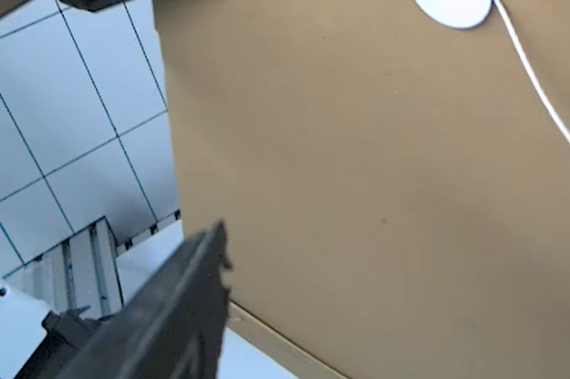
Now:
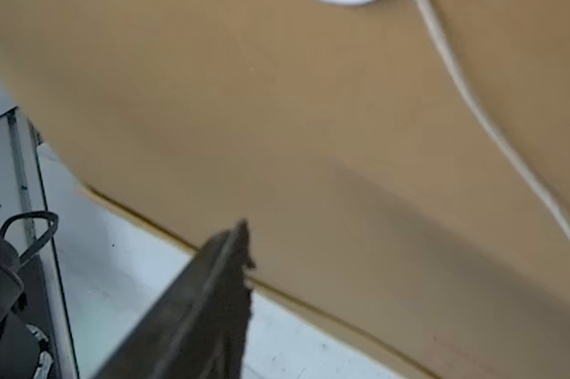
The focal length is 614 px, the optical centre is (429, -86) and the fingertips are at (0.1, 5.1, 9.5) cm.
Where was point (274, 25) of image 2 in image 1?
[418, 53]
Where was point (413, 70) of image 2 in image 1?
[499, 73]
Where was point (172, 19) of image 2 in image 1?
[346, 65]
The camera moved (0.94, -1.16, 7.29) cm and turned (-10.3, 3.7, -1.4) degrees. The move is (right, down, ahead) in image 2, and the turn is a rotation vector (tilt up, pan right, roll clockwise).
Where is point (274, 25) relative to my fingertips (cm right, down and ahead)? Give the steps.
Match in image 1: (418, 53)
Lens distortion: small
Corrected for the turn = (418, 53) rotated by (10.3, -3.7, 1.4) degrees = (377, -60)
Disparity in x = 377 - 274 = 103 px
Pixels from centre = 377 - 429 = -52 px
Depth = (focal length · move right - pixels from centre · move ahead) / disparity = (614 · 0.94 - (-52) · 7.29) / 103 = (577.16 - (-379.08)) / 103 = 956.24 / 103 = 9.3 cm
Right of the camera = (x - centre x) · depth / focal length = (274 - 429) · 9.3 / 614 = -2.3 cm
Down from the camera = (y - centre y) · depth / focal length = (25 - (-86)) · 9.3 / 614 = 1.7 cm
From the fingertips = (right, down, depth) - fingertips = (-2.3, 1.7, 9.3) - (0.1, 5.1, 9.5) = (-2.4, -3.4, -0.2) cm
If I closed now, would that point be between the fingertips? no
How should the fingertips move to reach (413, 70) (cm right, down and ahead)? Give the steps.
Match in image 1: (499, 73)
Lens distortion: small
Corrected for the turn = (499, 73) rotated by (10.3, -3.7, 1.4) degrees = (455, -40)
Disparity in y = -40 - 70 = -110 px
Pixels from centre = -40 - (-86) = 46 px
Depth = (focal length · move down - pixels from centre · move ahead) / disparity = (614 · (-1.16) - 46 · 7.29) / (-110) = (-712.24 - 335.34) / (-110) = -1047.58 / (-110) = 9.5 cm
Right of the camera = (x - centre x) · depth / focal length = (413 - 429) · 9.5 / 614 = -0.2 cm
Down from the camera = (y - centre y) · depth / focal length = (70 - (-86)) · 9.5 / 614 = 2.4 cm
From the fingertips = (right, down, depth) - fingertips = (-0.2, 2.4, 9.5) - (0.1, 5.1, 9.5) = (-0.3, -2.7, 0.0) cm
If I closed now, would that point be between the fingertips? no
